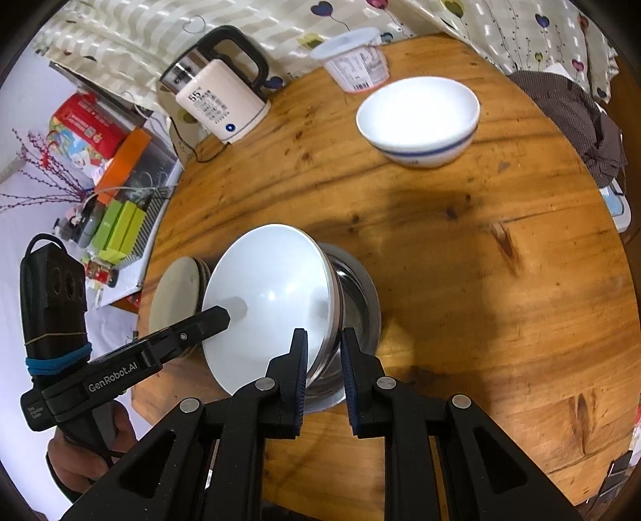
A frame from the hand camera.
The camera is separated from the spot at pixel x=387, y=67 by 0.279 meters.
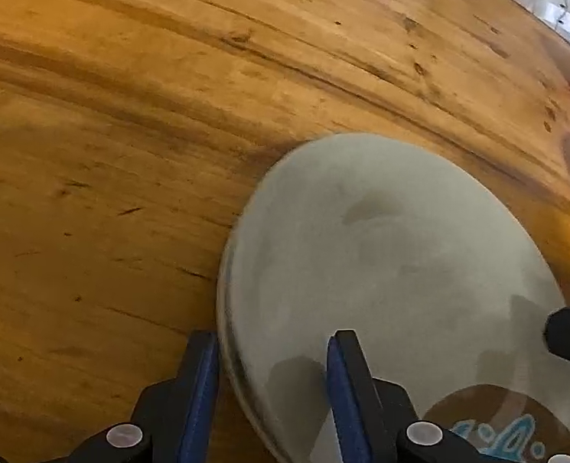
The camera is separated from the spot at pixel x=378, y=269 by 0.167 meters.
